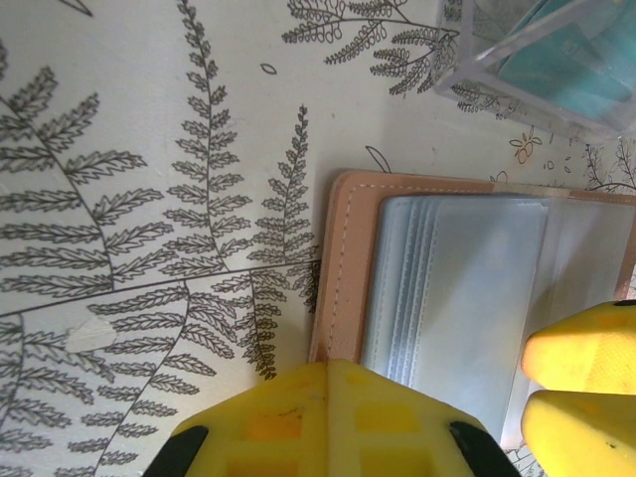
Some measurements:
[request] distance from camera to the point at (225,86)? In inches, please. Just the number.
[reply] 2.7
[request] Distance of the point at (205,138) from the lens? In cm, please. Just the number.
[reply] 6.9
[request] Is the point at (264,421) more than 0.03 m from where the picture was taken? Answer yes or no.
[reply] yes
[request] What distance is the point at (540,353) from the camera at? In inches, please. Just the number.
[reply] 5.2
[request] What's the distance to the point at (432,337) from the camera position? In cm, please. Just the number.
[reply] 10.1
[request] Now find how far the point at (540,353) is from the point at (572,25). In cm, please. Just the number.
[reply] 9.9
